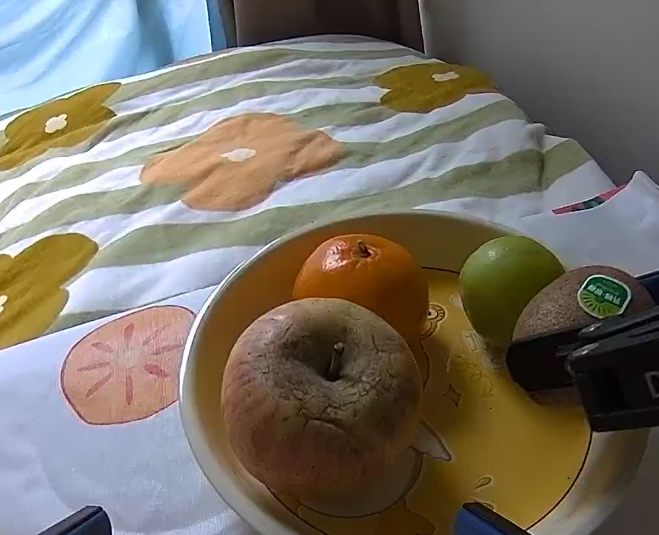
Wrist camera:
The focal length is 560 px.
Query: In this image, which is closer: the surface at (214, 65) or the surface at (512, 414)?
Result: the surface at (512, 414)
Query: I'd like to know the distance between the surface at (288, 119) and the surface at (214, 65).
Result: 0.307 m or so.
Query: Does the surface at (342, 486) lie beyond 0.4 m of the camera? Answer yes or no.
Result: no
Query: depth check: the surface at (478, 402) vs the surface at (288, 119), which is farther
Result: The more distant is the surface at (288, 119).
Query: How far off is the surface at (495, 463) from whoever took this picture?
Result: Its depth is about 0.211 m.
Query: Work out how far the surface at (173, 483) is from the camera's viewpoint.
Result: Close to 0.217 m.
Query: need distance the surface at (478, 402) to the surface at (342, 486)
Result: Best guess: 0.092 m.
